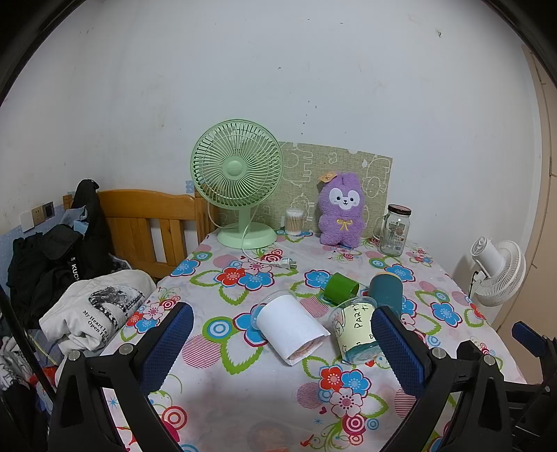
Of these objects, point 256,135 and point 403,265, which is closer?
point 256,135

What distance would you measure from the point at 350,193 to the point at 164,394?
2.059 ft

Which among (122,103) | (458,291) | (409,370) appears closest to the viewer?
(409,370)

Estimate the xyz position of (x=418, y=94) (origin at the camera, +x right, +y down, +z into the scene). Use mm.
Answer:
(479, -517, 490)

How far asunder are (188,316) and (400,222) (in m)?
0.588

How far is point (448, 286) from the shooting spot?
41.7 centimetres

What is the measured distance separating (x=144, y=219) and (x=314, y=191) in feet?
2.113

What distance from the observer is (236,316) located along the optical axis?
33.1 centimetres

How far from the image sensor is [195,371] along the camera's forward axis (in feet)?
0.729

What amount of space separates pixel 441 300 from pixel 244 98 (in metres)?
0.780

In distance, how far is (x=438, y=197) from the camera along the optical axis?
2.041ft

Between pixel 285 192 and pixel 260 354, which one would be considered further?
pixel 285 192

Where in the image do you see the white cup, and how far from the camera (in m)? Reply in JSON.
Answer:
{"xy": [291, 325], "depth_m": 0.243}

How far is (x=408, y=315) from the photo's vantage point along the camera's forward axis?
33.6 centimetres

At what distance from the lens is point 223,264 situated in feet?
1.580

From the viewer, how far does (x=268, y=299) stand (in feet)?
1.234

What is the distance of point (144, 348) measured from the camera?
2.57 inches

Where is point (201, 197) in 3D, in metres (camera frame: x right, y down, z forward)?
(-0.253, -0.146, 0.648)
